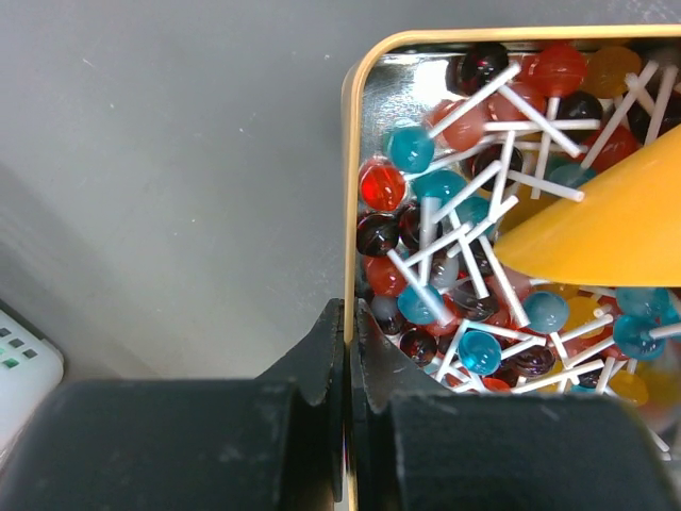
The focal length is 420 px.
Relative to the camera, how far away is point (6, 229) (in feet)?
0.844

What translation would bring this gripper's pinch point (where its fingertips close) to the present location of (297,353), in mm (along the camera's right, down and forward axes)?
(-12, 3, -55)

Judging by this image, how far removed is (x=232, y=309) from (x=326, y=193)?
0.091 meters

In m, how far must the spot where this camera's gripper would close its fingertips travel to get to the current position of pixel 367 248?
0.024

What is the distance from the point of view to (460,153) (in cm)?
14.7

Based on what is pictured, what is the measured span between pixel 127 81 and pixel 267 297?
0.439 feet

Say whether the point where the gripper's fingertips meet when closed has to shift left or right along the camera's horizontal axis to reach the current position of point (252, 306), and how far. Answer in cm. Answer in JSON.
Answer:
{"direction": "left", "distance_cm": 5.5}

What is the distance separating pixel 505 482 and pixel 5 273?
335mm

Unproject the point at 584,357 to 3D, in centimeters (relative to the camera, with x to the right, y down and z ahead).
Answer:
(9.5, 4.0, 16.3)

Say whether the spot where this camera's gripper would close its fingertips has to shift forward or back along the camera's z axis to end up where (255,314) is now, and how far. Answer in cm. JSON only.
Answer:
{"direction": "forward", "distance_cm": 9.1}

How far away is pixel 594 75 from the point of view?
13.5cm

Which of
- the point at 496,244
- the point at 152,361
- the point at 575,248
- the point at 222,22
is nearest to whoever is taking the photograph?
the point at 575,248

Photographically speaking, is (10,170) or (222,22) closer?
(222,22)

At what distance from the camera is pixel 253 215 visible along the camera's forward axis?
0.724 feet

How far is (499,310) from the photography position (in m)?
0.164

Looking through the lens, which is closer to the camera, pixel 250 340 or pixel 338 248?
pixel 338 248

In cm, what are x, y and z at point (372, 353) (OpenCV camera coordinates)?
(0.6, 2.2, 9.4)

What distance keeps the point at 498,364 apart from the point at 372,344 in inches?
3.32

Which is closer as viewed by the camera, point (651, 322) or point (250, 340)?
point (651, 322)

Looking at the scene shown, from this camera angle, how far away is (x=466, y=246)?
150mm

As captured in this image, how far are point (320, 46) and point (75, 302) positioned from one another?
22.0 centimetres

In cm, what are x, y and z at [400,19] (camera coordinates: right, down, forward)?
(2.3, -10.1, 17.7)

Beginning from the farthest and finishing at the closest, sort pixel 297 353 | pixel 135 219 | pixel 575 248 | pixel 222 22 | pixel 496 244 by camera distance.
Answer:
pixel 135 219
pixel 222 22
pixel 496 244
pixel 575 248
pixel 297 353

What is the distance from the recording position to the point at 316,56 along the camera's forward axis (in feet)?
0.619

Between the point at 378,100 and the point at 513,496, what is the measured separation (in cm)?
13.8

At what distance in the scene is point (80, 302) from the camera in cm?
26.5

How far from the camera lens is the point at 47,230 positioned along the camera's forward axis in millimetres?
251
